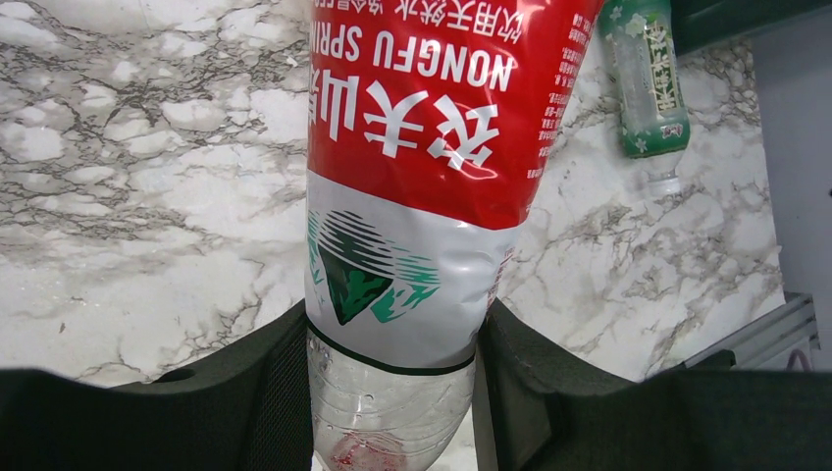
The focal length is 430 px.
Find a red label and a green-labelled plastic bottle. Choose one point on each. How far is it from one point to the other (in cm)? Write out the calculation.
Red label: pixel (442, 76), depth ≈ 7.4 cm
Green-labelled plastic bottle: pixel (634, 20), depth ≈ 42.3 cm
Difference across the image ≈ 28.6 cm
Depth difference = 42.3 - 7.4 = 34.9 cm
Total distance = √(difference across the image² + depth difference²) = √(28.6² + 34.9²) = 45.1 cm
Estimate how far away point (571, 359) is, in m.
0.083
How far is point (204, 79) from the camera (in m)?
0.305
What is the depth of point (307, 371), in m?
0.103
